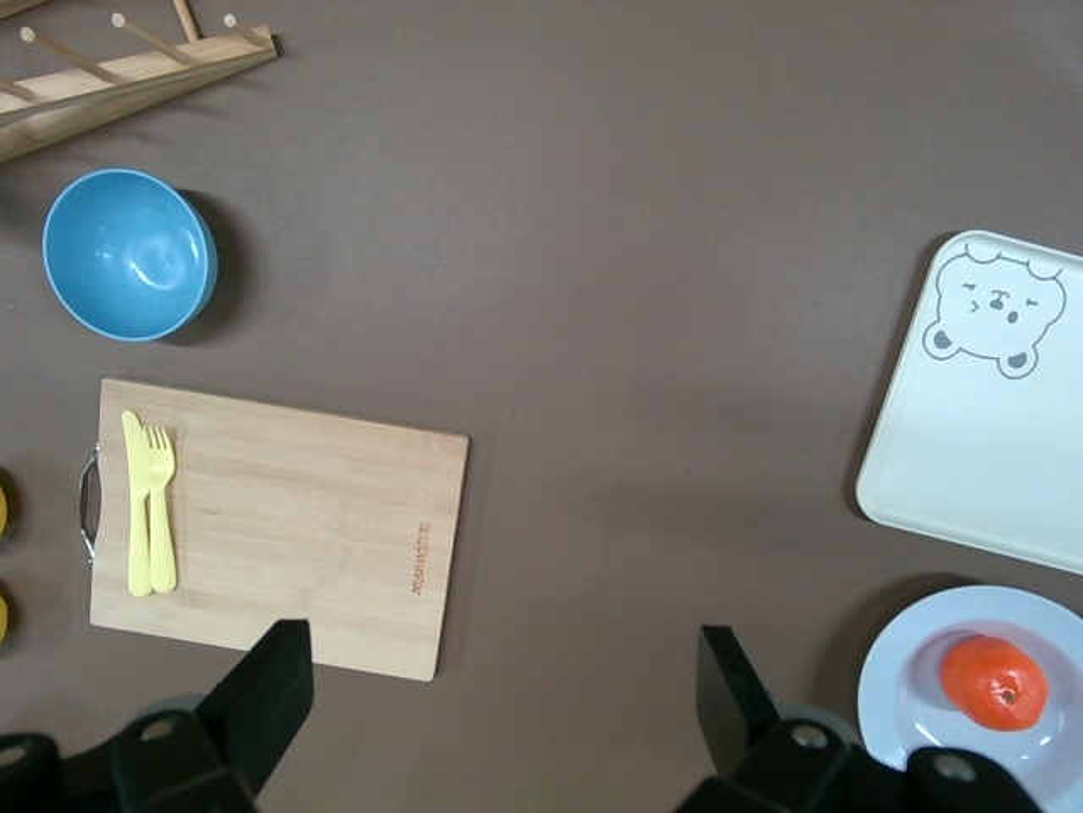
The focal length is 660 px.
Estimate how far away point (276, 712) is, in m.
0.13
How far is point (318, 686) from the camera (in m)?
0.63
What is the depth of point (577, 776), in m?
0.65
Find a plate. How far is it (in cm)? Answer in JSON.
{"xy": [907, 715], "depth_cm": 61.6}
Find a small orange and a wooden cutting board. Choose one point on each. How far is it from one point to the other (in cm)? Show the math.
Small orange: at (990, 678), depth ≈ 57.4 cm
Wooden cutting board: at (310, 515), depth ≈ 59.5 cm
Difference across the image ≈ 62.3 cm
Depth difference = 59.5 - 57.4 = 2.1 cm
Straight-line distance = √(difference across the image² + depth difference²) = √(62.3² + 2.1²) = 62.3 cm
